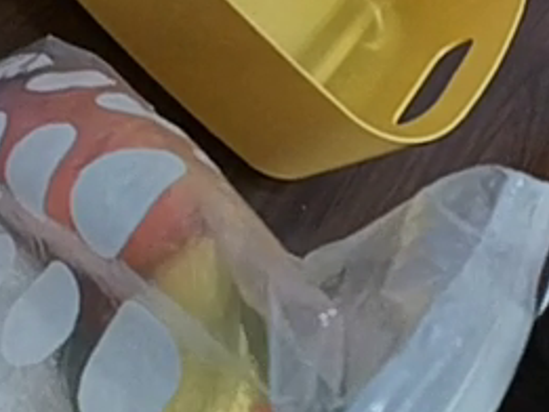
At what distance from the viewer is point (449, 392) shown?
0.278ft

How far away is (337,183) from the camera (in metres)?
0.436

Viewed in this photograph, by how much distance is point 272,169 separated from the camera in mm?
393

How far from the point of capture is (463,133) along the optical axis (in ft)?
1.649

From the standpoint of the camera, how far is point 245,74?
0.319m

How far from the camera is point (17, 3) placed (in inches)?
14.19

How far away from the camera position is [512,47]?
0.558 metres

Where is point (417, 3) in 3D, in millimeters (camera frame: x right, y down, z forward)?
(97, -138, 460)

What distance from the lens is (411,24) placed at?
1.507 ft

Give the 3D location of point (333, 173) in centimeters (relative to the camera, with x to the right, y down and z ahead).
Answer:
(3.6, -2.0, 43.7)

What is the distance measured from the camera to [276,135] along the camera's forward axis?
34.9cm
